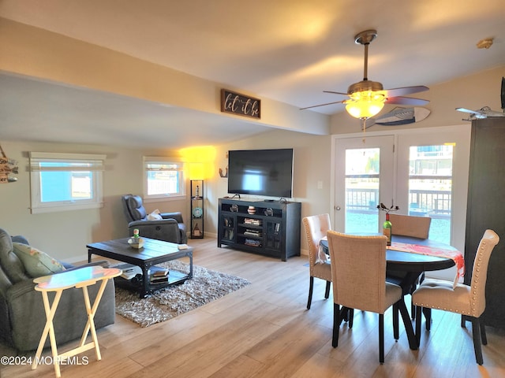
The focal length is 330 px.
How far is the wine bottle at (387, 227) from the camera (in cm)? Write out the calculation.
Edges: (387, 213), (387, 245)
Actual size: about 30.3 cm
Size in pixels = 245 - 213 = 32 px
Depth = focal length * actual size / size in pixels = 330 * 30.3 / 32 = 312.5 cm
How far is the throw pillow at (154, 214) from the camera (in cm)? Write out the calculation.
Edges: (147, 217), (162, 217)
Actual size: about 26.4 cm
Size in pixels = 162 - 147 = 15 px
Depth = focal length * actual size / size in pixels = 330 * 26.4 / 15 = 580.8 cm
